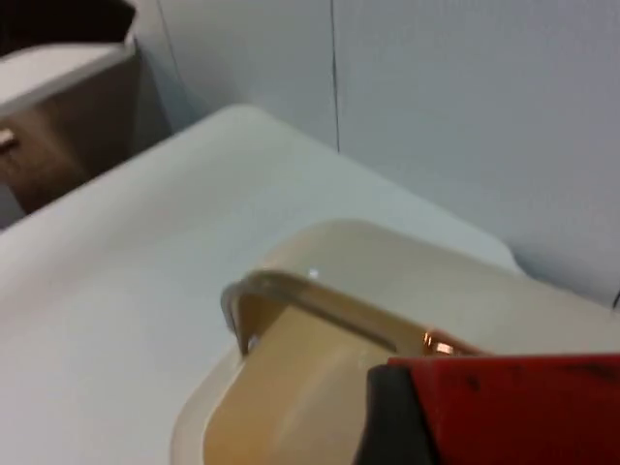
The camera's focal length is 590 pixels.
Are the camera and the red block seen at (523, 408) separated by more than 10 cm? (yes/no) No.
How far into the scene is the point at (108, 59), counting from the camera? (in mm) Approximately 1023 mm.
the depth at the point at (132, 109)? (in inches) Estimated at 47.2 in.
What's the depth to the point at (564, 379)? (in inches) I'd estimate 3.4 in.
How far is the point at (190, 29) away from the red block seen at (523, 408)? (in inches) That's roughly 37.4 in.
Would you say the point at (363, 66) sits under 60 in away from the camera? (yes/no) Yes.
